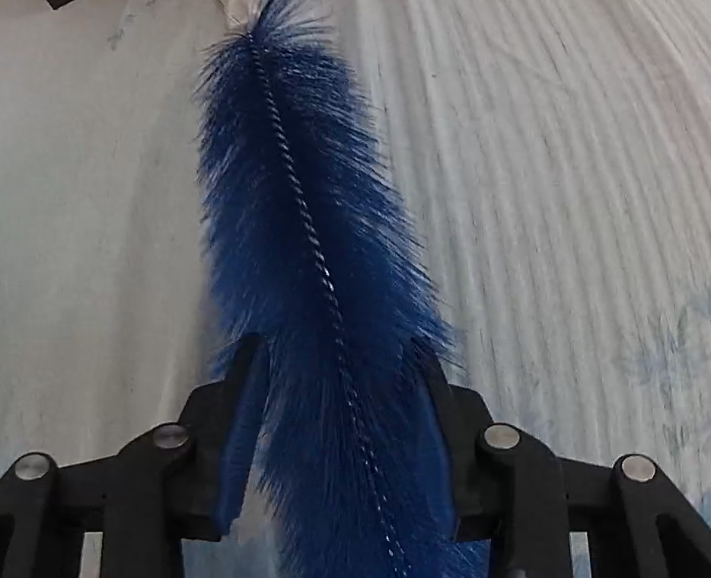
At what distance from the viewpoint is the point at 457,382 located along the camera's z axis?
145 mm

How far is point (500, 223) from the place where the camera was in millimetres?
157

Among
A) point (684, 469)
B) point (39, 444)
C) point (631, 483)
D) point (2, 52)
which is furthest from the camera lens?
point (2, 52)

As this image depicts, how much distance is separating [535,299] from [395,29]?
13.3 cm

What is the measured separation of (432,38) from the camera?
18.3 cm

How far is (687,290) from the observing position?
0.139 m

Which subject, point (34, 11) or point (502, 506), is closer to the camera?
point (502, 506)

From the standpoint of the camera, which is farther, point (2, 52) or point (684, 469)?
point (2, 52)

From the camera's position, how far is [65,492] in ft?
0.229

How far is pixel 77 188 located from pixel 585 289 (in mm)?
220

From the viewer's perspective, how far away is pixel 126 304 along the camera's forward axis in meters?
0.169

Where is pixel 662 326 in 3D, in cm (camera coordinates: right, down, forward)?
(10.7, 1.6, 13.7)

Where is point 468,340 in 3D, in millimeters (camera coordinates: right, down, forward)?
(36, 17, 148)

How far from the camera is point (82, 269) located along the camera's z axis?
177mm

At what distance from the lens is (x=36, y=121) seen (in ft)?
0.690

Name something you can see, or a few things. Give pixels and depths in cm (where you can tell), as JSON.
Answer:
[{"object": "white floral bedspread", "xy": [638, 170], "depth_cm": 15.3}, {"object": "blue bottle brush", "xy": [301, 202]}]

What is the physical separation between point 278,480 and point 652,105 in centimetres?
20.5

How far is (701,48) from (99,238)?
30.2cm
